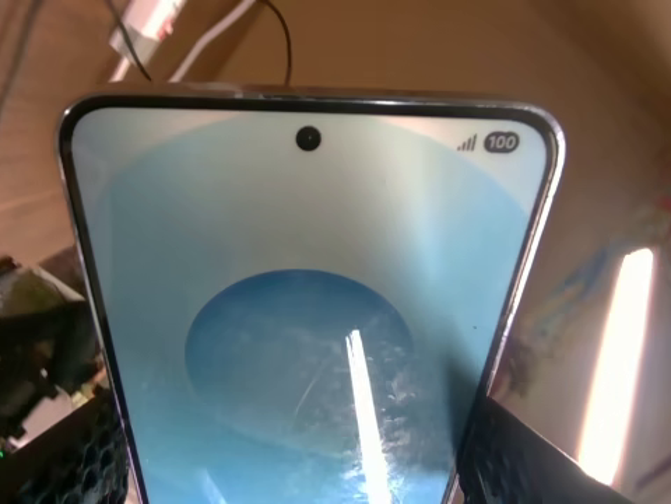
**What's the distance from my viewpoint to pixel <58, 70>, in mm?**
391 mm

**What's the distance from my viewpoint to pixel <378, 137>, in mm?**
66 mm

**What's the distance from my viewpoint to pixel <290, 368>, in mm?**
84 mm

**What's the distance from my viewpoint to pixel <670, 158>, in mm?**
829 mm

